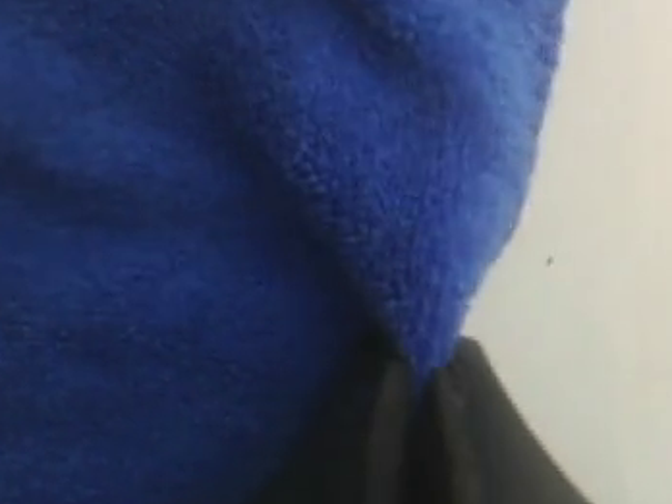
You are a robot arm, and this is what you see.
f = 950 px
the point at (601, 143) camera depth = 5.7 in
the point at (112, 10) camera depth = 4.7 in
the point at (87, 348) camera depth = 4.9 in
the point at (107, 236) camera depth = 4.8 in
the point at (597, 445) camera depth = 6.1 in
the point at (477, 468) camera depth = 3.4 in
